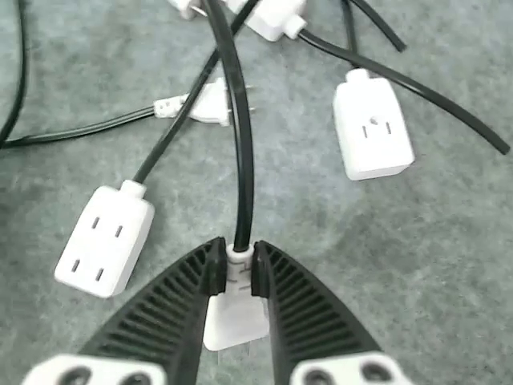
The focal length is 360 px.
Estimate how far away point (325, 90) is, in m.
0.204
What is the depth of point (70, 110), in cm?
20.1
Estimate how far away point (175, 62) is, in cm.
20.5
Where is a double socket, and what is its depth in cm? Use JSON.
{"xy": [105, 241], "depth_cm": 17.1}
